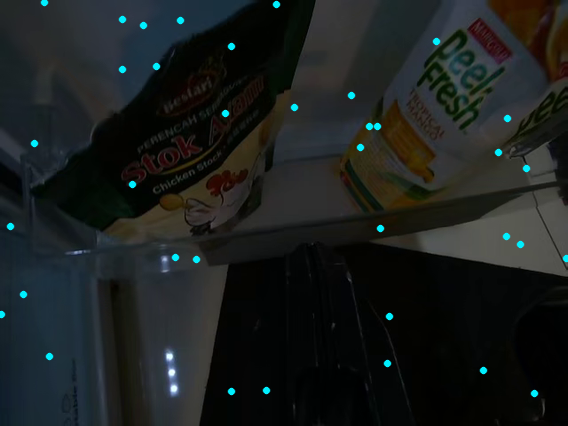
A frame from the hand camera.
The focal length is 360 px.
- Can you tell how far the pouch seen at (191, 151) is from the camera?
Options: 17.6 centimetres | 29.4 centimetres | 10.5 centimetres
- 17.6 centimetres
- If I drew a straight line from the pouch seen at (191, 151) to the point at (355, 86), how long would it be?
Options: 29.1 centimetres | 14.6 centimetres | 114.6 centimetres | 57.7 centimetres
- 14.6 centimetres
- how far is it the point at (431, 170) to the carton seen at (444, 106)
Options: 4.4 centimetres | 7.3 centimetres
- 4.4 centimetres
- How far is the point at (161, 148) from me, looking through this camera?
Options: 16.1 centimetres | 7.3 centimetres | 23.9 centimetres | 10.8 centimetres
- 16.1 centimetres
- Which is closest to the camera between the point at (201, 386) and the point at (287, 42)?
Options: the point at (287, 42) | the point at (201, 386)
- the point at (287, 42)
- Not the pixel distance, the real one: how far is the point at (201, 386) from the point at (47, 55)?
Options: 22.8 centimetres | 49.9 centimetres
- 49.9 centimetres
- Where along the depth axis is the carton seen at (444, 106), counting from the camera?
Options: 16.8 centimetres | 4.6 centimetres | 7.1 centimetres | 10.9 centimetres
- 16.8 centimetres
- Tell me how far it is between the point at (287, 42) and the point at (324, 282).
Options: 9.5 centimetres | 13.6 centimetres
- 13.6 centimetres
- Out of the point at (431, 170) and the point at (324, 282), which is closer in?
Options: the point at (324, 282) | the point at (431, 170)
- the point at (324, 282)
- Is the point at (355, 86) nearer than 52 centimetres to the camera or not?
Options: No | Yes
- Yes
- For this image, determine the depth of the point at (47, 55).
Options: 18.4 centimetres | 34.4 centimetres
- 18.4 centimetres
